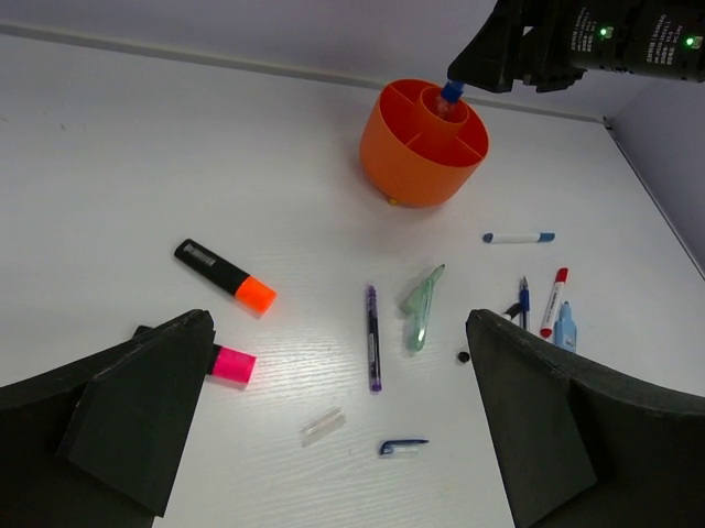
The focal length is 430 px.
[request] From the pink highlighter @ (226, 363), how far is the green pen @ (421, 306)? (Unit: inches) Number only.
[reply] 8.5
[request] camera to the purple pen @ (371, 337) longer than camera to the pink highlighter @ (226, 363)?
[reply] yes
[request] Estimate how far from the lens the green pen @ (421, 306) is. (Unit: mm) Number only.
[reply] 477
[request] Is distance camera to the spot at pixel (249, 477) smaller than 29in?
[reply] yes
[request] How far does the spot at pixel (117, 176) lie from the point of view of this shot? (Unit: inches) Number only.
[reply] 17.3
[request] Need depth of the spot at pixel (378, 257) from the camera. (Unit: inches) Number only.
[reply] 19.7
